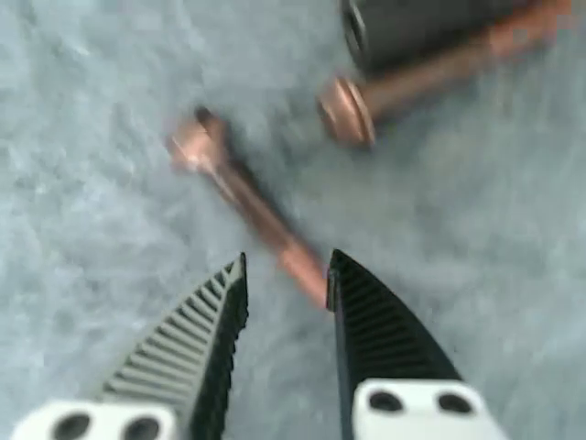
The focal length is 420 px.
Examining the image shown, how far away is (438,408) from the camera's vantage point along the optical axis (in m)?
0.072

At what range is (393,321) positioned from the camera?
97 millimetres

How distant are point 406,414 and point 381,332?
27 mm

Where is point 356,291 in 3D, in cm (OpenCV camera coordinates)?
(1.9, 2.0, 11.0)

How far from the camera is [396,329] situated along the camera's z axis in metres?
0.094

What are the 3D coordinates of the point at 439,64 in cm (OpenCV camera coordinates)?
(5.2, -5.2, 14.2)

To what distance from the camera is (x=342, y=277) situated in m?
0.118

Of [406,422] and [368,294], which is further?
[368,294]

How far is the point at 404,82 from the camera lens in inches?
5.60

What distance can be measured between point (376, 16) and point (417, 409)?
0.113 m

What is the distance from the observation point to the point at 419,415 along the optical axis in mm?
67

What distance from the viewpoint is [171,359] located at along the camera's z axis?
8.7 cm

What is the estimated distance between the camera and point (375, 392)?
7.3 cm

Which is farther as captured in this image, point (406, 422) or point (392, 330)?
point (392, 330)

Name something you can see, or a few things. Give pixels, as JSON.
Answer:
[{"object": "dark sleeve", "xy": [417, 31]}, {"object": "loose copper bolt", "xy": [248, 196]}]
